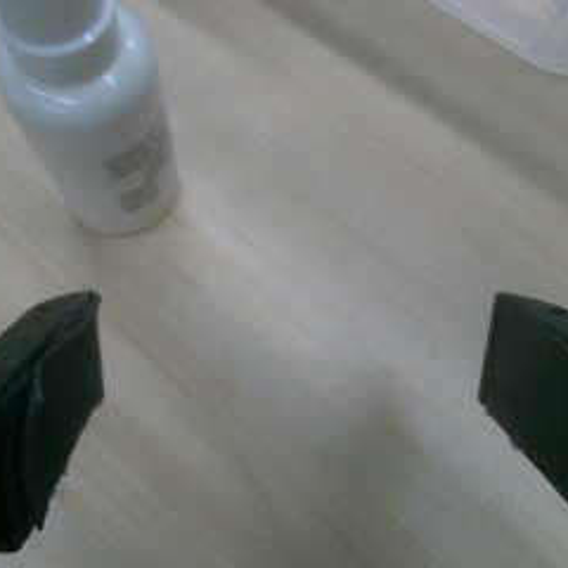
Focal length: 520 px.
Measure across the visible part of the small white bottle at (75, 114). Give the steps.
True size: about 2.7 cm
Endpoints: (19, 125), (161, 99)
Apparent size = sqrt((161 - 19)^2 + (125 - 99)^2) = 144 px
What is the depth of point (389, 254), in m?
0.14
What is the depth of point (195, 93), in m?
0.15
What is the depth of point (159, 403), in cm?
12.8
